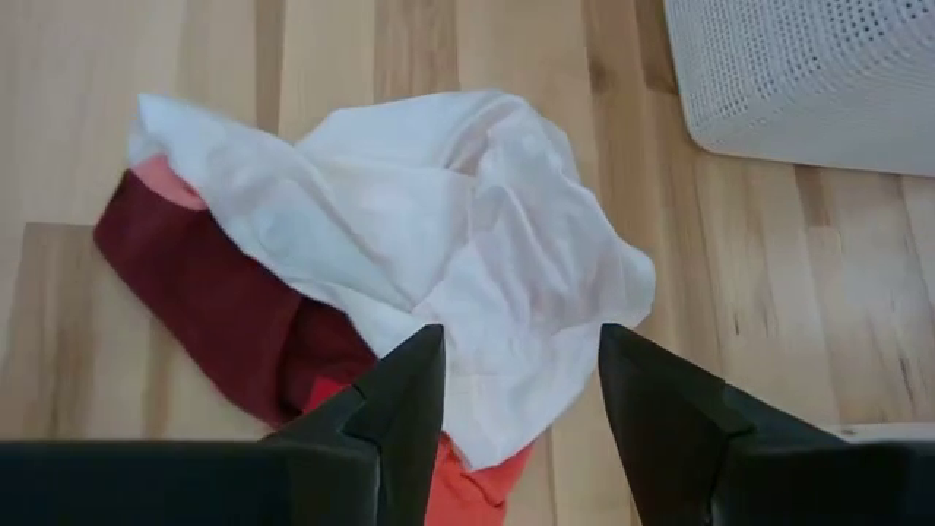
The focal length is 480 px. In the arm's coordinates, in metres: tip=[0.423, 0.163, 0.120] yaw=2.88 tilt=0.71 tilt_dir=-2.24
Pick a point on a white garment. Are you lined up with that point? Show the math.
White garment: pixel (440, 206)
Where the gripper would land if lowered vertically: (412, 374)
Gap right in the picture ≈ 0.006 m
Gap up in the picture ≈ 0.076 m
Picture right, in the arm's axes = (cos(yaw), sin(yaw)) = (cos(2.88), sin(2.88)) = (-0.966, 0.259)
Picture up, in the arm's axes = (-sin(yaw), cos(yaw)) = (-0.259, -0.966)
Move = gap right · picture right + gap up · picture up = 0.006 · (-0.966, 0.259) + 0.076 · (-0.259, -0.966) = (-0.025, -0.072) m
Goal = tip + move = (0.423, 0.163) + (-0.025, -0.072) = (0.398, 0.091) m
Distance to move = √((-0.025)² + (-0.072)²) = 0.076 m
Lined up (within 0.02 m)? 0.076 ≥ 0.02, so no
